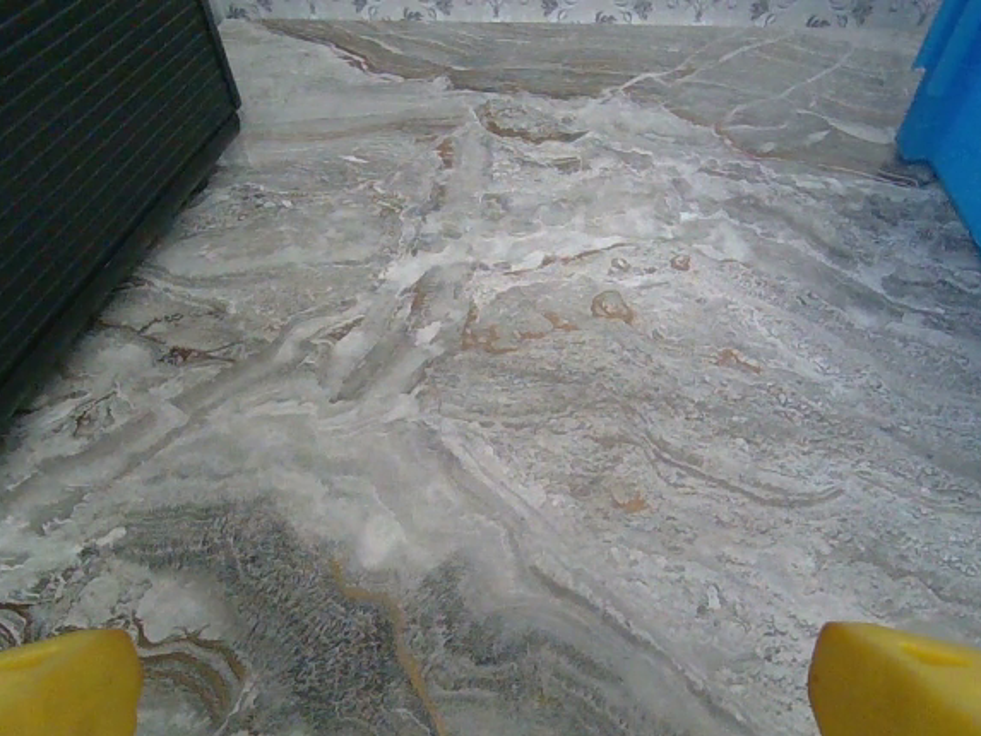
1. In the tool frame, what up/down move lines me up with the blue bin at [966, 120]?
6.3 centimetres up.
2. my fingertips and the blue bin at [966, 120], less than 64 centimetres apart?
Yes.
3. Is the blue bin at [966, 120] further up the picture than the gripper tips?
Yes.
